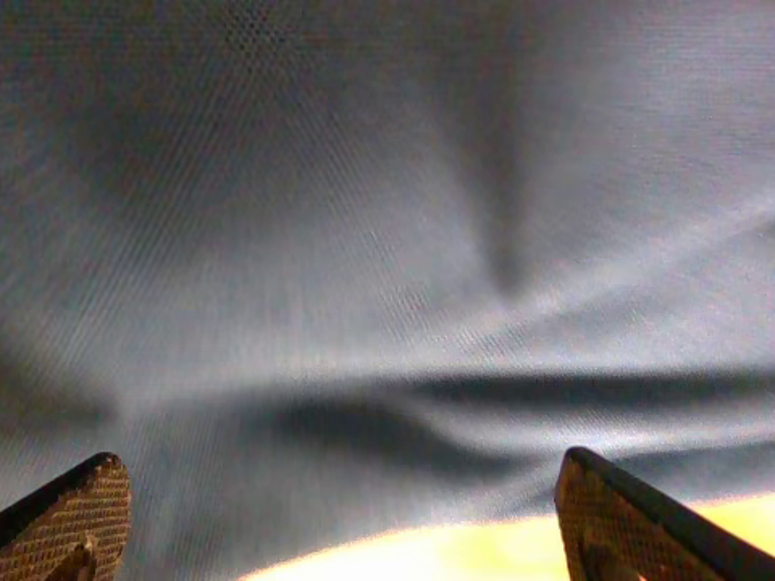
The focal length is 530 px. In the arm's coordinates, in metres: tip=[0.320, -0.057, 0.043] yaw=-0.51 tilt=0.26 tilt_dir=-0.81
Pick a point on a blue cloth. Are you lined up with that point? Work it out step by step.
Blue cloth: at (328, 242)
Going straight down, the gripper lands at: (279, 320)
Error right in the image ≈ 0.013 m
Error up in the image ≈ 0.021 m
Image right, in the arm's axes = (cos(yaw), sin(yaw)) = (cos(-0.51), sin(-0.51)) = (0.873, -0.488)
Image up, in the arm's axes = (-sin(yaw), cos(yaw)) = (0.488, 0.873)
Move = error right · image right + error up · image up = 0.013 · (0.873, -0.488) + 0.021 · (0.488, 0.873) = (0.022, 0.012) m
New position = tip + move = (0.320, -0.057) + (0.022, 0.012) = (0.342, -0.045) m
Distance to move = √(0.022² + 0.012²) = 0.025 m
Lined up (within 0.02 m)? 0.025 ≥ 0.02, so no
